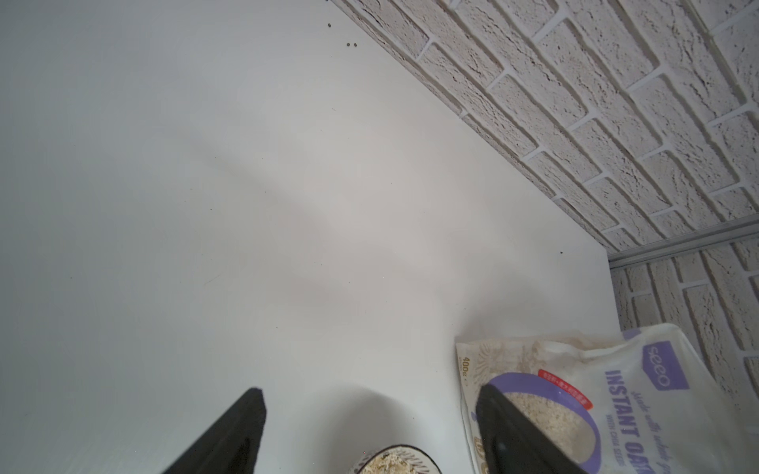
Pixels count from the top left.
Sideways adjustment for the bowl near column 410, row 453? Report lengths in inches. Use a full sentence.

I need to move sideways to line up with the bowl near column 410, row 453, and the move is 1.2 inches to the right.

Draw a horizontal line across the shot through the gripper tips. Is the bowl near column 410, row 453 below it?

Yes.

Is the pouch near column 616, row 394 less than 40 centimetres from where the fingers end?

yes

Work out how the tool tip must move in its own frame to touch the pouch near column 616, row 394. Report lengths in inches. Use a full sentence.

In the end effector's frame, the offset from the fingertips to the pouch near column 616, row 394 is 8.1 inches to the right, 4.8 inches down and 3.3 inches forward.

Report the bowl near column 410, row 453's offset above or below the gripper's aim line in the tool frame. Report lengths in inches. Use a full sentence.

For the arm to point straight at the bowl near column 410, row 453, its up/down shift in the tool frame is 6.4 inches down.

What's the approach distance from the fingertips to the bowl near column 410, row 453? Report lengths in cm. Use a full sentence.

Along the tool axis, the bowl near column 410, row 453 sits beyond the tool tip by 6.3 centimetres.

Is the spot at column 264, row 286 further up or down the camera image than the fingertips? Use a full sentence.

The spot at column 264, row 286 is further up in the camera image.

